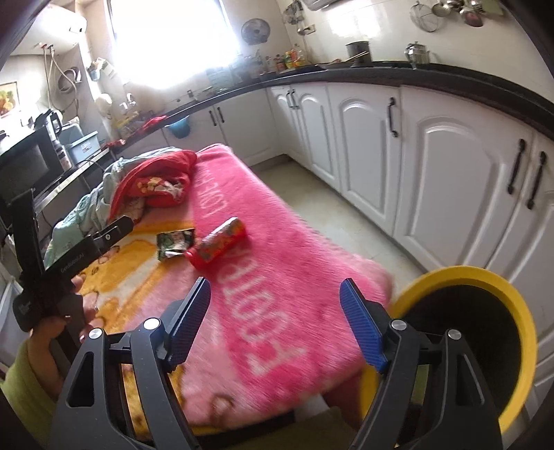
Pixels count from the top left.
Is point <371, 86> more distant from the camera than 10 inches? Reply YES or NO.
YES.

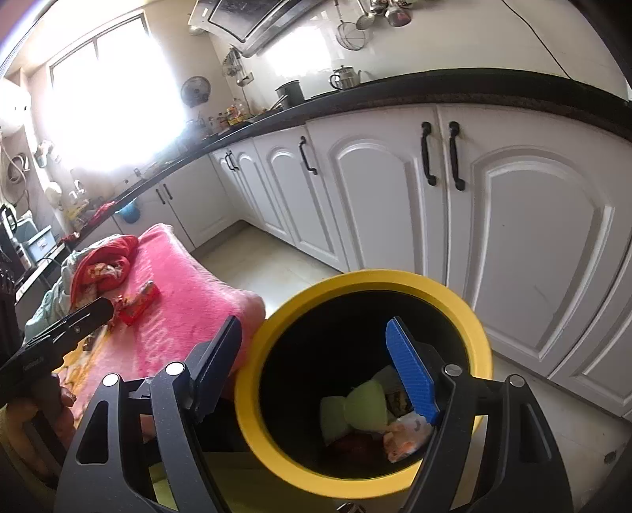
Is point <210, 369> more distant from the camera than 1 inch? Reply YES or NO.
YES.

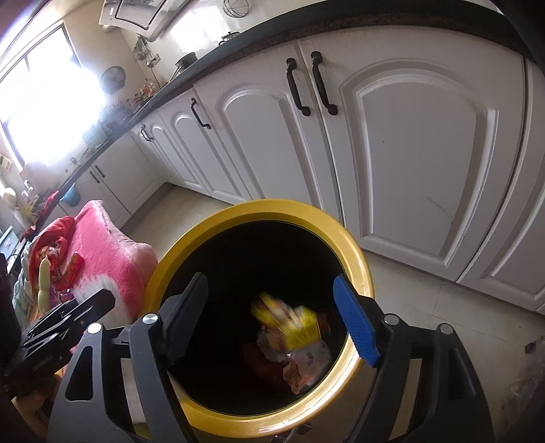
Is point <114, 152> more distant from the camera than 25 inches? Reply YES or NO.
YES.

